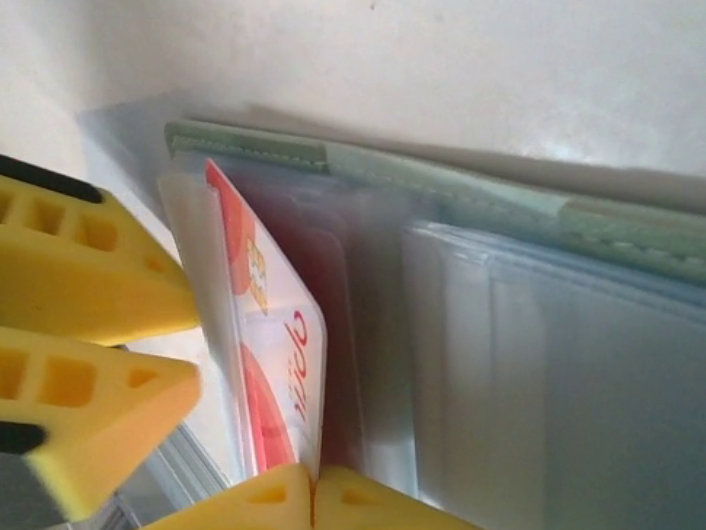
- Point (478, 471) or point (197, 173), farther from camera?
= point (197, 173)
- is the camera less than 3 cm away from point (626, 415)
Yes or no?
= No.
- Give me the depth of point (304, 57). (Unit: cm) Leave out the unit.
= 9.1
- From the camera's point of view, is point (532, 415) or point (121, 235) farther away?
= point (121, 235)
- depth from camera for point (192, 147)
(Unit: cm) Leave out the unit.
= 13.1
